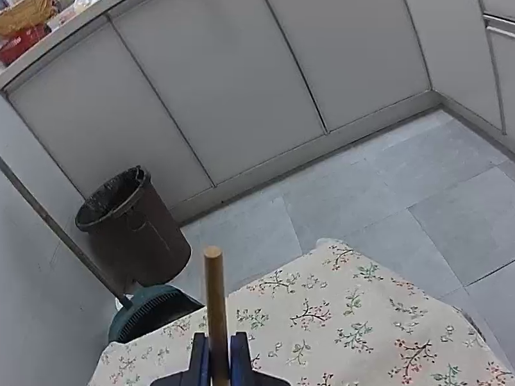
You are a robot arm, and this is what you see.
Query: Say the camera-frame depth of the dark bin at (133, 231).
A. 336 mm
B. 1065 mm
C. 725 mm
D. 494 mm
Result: B.
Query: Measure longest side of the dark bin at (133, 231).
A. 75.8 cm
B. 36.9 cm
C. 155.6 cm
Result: B.
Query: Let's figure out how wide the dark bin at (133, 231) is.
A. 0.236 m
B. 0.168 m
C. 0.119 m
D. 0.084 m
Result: A.
